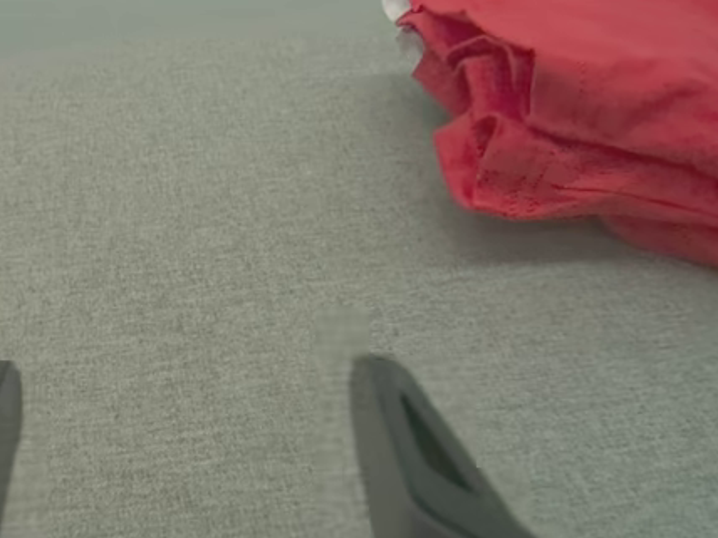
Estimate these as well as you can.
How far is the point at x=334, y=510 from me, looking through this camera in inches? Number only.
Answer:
7.7
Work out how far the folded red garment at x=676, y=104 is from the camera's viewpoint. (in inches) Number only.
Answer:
9.8
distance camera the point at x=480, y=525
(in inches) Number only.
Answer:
3.3
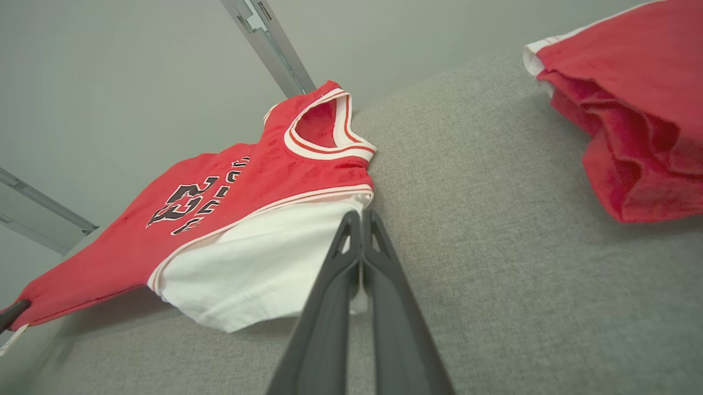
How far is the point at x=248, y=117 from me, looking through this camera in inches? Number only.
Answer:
25.2
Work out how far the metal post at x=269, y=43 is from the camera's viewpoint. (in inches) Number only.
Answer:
20.9
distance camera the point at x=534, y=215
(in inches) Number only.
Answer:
6.1
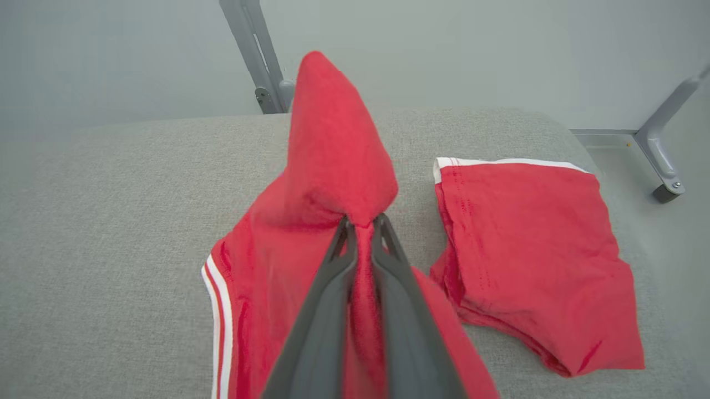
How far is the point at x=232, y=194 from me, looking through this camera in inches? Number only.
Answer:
12.0
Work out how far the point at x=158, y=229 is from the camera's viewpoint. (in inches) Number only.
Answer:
11.2
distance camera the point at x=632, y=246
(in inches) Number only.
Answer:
10.3
